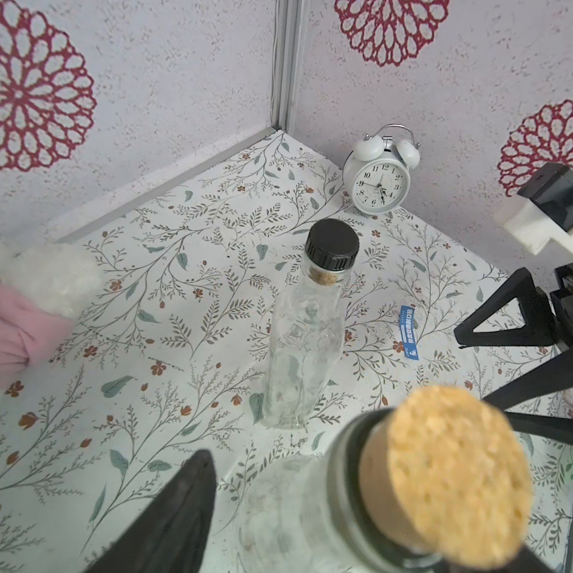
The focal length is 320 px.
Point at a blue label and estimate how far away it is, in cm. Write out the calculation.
Position in the image: (408, 331)
Endpoints: (405, 305), (410, 359)
Size in the image = sqrt((410 - 405)^2 + (359 - 305)^2) = 54 px
Actual size: about 7.4 cm
Distance = focal length * actual size / size in the image = 320 * 7.4 / 54 = 43.9 cm
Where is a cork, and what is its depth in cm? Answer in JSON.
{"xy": [446, 472], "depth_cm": 5.1}
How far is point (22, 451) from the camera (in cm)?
30.9
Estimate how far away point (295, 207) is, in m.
0.568
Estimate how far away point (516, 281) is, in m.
0.273
